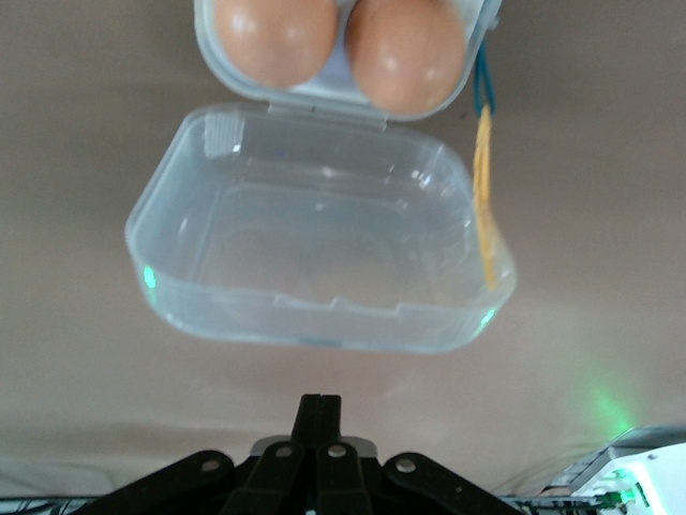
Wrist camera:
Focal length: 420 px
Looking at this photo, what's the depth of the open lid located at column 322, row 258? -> 0.269m.
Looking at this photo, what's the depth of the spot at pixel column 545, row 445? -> 0.548m.
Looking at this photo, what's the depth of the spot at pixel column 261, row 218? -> 0.244m.
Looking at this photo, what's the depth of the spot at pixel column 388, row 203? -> 0.243m.
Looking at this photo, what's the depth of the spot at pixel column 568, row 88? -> 0.200m.
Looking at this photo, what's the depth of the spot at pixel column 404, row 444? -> 0.519m.
